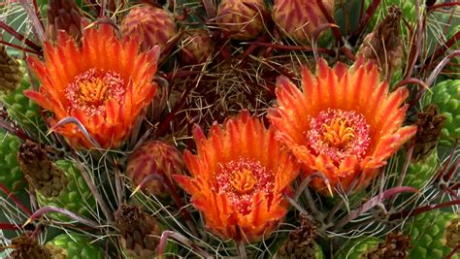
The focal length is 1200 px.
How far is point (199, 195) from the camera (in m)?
0.466
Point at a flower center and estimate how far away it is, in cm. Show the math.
Pixel: (339, 134)
Opposite edges: (307, 132), (369, 137)
Span in pixels = √((369 - 307)² + (137 - 132)²) = 62 px
True span ≈ 2.5 cm
Depth = focal length × true span / span in pixels = 1200 × 2.5 / 62 = 48.4 cm
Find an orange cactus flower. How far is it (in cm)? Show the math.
Pixel: (342, 122)
Opposite edges: (272, 109), (410, 138)
Span in pixels = √((410 - 272)² + (138 - 109)²) = 141 px
True span ≈ 5.7 cm
Depth = focal length × true span / span in pixels = 1200 × 5.7 / 141 = 48.5 cm
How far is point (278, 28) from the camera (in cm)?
52.8
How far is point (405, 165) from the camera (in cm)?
48.5
